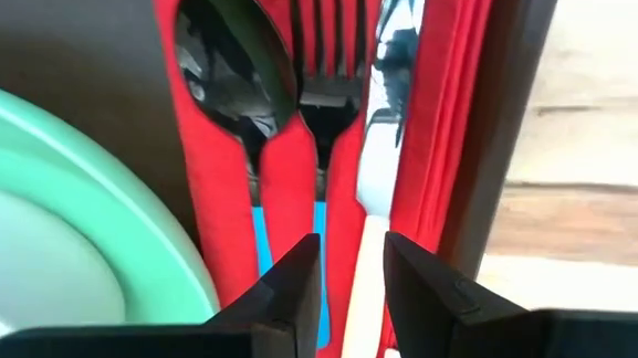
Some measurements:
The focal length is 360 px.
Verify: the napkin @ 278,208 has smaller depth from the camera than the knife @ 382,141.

No.

